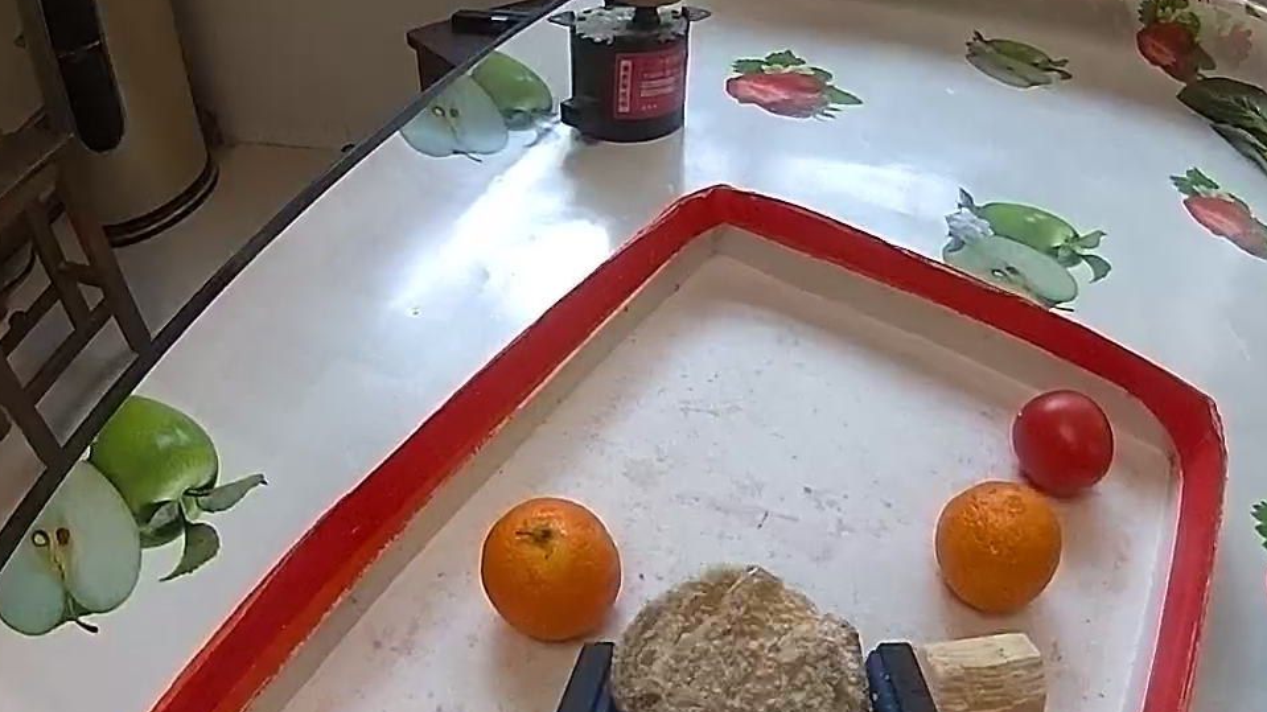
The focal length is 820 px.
1. Is it false that the oranges is closer to the camera than the tan round chunk?
yes
2. Suppose a radar at the camera lens pinged once. Would the echo off the oranges arrive after the echo off the tan round chunk?
yes
